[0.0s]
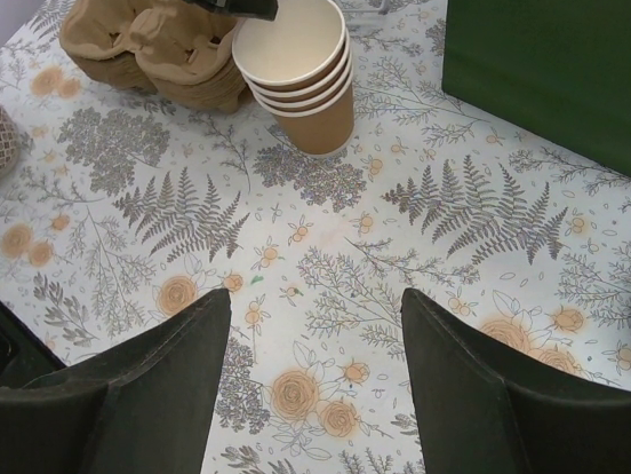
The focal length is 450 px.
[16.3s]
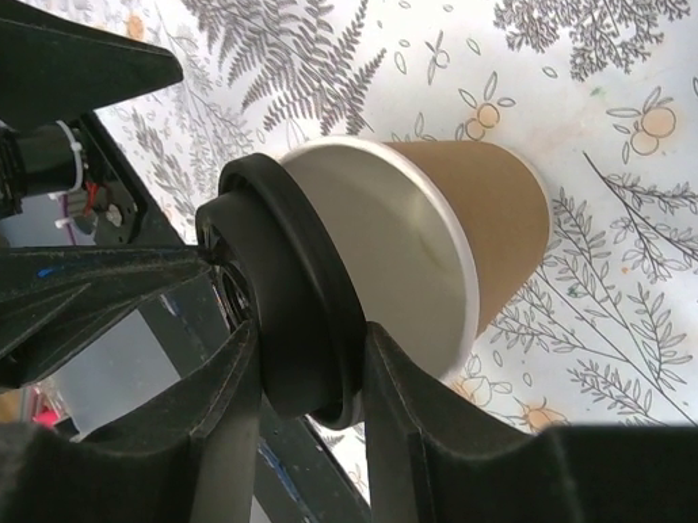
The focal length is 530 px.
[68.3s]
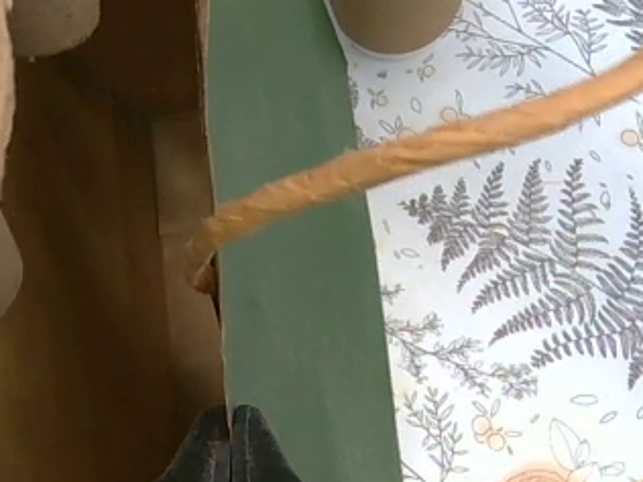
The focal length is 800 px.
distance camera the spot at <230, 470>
Roughly 4 inches.

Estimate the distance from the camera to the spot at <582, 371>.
Roughly 15 inches.

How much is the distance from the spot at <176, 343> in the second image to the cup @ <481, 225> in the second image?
Roughly 14 inches.

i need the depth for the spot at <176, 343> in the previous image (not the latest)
Roughly 18 inches.

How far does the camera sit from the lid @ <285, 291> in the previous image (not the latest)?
Roughly 5 inches.

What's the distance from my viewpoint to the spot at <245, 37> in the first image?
Roughly 14 inches.

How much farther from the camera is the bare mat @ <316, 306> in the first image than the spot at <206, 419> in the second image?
12 inches.

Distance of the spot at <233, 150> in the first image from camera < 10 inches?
No.

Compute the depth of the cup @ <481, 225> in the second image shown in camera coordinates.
Roughly 6 inches.

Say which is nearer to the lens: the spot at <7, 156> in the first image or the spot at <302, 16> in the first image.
The spot at <302, 16> in the first image.

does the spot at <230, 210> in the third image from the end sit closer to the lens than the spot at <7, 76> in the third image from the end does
Yes.

